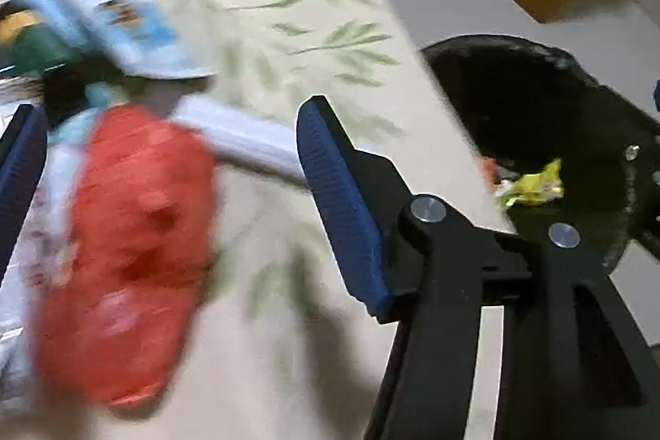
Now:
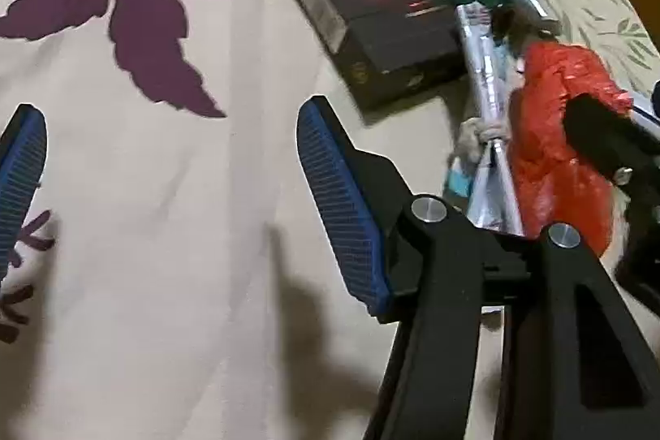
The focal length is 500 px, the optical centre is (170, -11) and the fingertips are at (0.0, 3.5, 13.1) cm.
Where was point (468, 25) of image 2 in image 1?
out of view
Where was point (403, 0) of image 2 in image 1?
out of view
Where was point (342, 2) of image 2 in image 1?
out of view
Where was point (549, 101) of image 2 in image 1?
[85, 189]
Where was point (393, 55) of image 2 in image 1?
out of view
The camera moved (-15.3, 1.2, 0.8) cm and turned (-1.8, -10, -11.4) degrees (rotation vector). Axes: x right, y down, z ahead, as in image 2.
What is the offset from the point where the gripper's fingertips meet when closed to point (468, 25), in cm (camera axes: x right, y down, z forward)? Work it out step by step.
Match in image 1: out of view, so can't triangulate
Depth by eye ≈ 16.6 cm
Right of the camera ≈ 11.4 cm
Down from the camera ≈ 1.4 cm
Offset = (right, down, depth) − fingertips = (11.4, 1.4, 16.6) − (0.0, 3.5, 13.1) = (11.4, -2.1, 3.5) cm
Between the fingers? no
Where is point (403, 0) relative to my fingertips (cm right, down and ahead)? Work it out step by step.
Match in image 1: out of view, so can't triangulate
Depth by eye ≈ 18.7 cm
Right of the camera ≈ 9.4 cm
Down from the camera ≈ 0.5 cm
Offset = (right, down, depth) − fingertips = (9.4, 0.5, 18.7) − (0.0, 3.5, 13.1) = (9.4, -3.0, 5.6) cm
Between the fingers? no
